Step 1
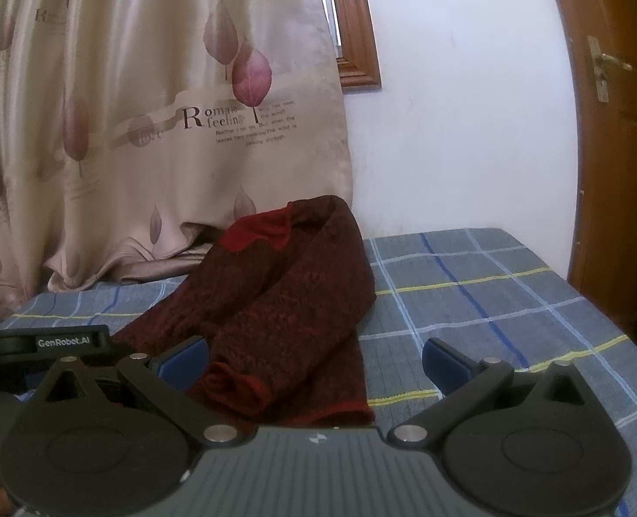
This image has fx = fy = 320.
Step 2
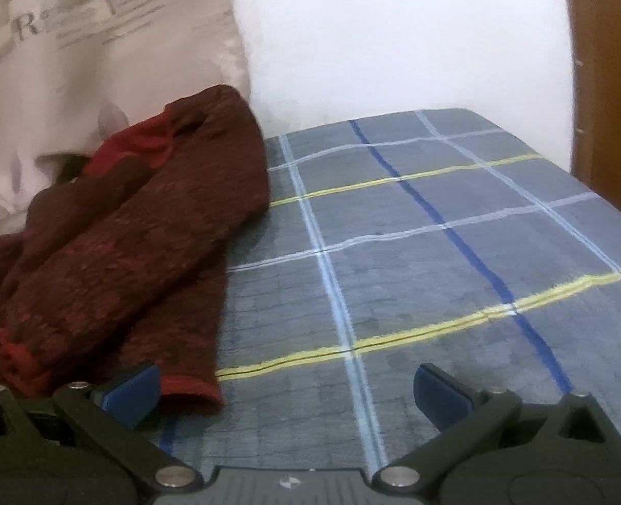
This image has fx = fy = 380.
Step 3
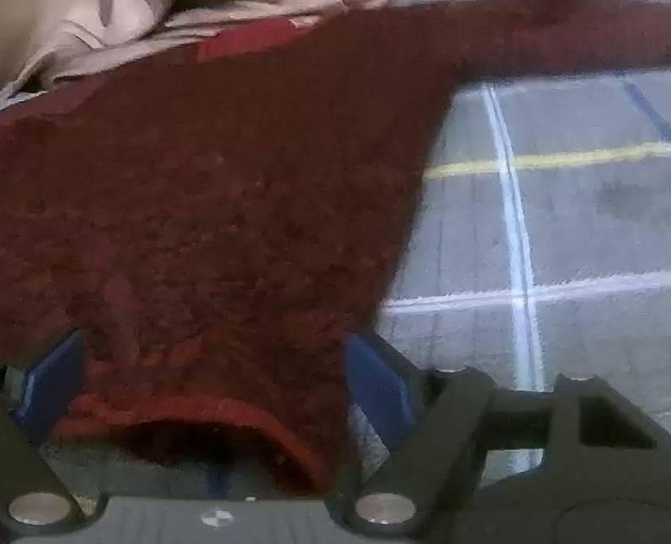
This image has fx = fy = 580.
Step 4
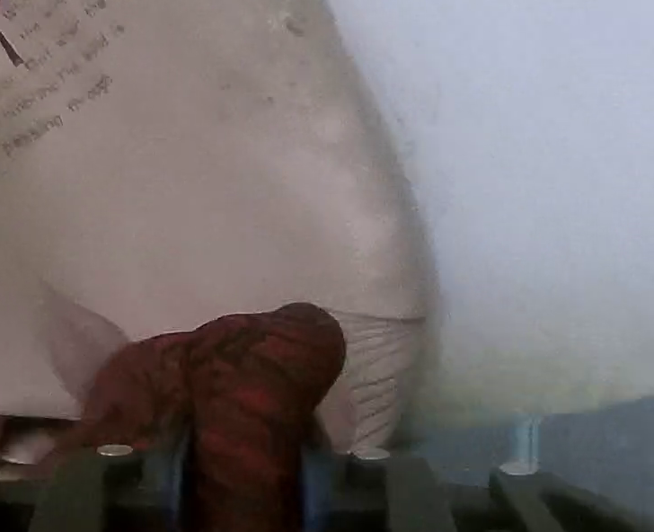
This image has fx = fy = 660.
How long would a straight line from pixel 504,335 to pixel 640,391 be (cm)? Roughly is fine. 8 centimeters
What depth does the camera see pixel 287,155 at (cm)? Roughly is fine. 32 centimeters
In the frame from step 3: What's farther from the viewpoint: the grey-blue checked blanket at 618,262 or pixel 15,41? Pixel 15,41
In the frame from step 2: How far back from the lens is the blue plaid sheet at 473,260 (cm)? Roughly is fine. 26 centimeters
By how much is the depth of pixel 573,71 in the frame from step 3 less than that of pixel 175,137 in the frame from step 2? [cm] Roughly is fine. 12 centimeters
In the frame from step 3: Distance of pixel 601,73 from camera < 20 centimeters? No
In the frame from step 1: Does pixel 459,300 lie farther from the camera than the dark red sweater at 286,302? Yes
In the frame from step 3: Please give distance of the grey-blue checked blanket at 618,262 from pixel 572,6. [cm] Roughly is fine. 35 centimeters
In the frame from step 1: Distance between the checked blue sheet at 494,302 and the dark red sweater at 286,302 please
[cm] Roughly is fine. 29 centimeters
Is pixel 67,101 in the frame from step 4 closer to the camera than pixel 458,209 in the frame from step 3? No
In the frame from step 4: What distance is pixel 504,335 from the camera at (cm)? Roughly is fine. 34 centimeters
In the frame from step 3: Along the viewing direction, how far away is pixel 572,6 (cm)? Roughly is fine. 48 centimeters
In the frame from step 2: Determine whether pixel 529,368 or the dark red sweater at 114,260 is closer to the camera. Pixel 529,368
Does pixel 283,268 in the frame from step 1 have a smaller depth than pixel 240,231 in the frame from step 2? No
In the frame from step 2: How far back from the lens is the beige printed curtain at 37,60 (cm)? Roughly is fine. 39 centimeters
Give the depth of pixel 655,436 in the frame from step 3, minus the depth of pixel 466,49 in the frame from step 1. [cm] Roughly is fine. -46 centimeters
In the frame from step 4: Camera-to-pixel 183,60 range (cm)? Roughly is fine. 32 centimeters
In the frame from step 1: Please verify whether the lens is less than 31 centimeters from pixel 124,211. No
